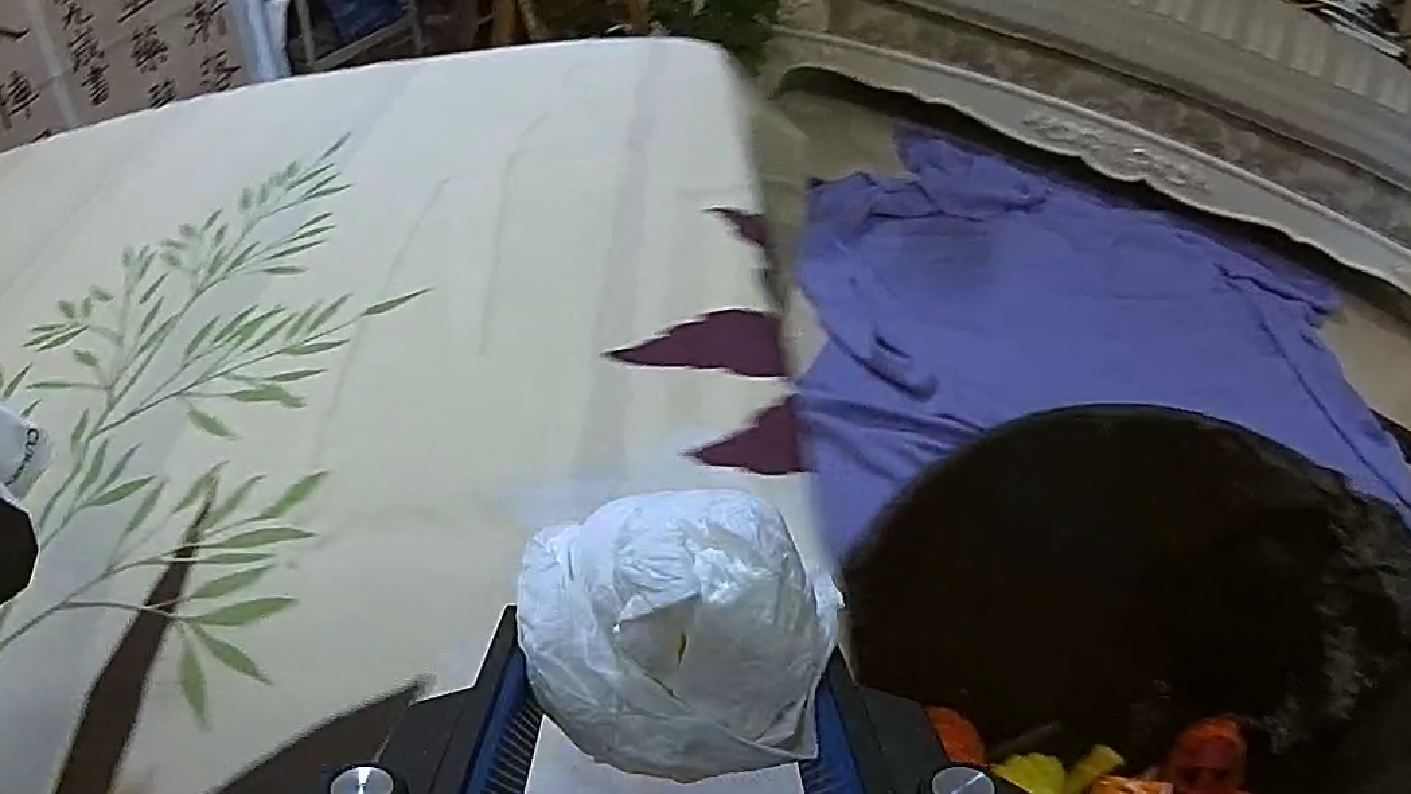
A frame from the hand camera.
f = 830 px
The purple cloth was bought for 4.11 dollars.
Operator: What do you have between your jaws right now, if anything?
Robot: A crumpled white plastic bag
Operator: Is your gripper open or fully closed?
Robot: It is partly open, with its jaws spread around the white bundle.
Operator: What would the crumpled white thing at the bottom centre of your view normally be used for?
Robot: It looks like a plastic bag, which is normally used for carrying or storing things.
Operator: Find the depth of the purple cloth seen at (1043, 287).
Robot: Estimated at 1.261 metres.
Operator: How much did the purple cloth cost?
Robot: The purple cloth cost 4.11 dollars.
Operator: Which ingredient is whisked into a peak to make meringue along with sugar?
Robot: Egg whites
